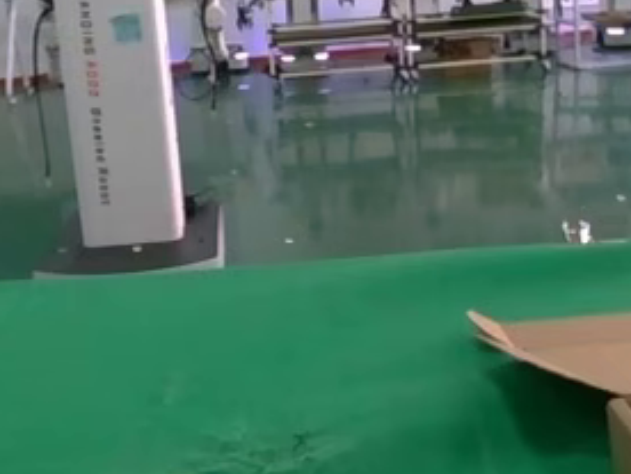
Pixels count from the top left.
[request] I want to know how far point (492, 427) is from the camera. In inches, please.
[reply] About 23.7 inches.
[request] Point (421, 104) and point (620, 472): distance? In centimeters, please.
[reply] About 474.7 centimeters.
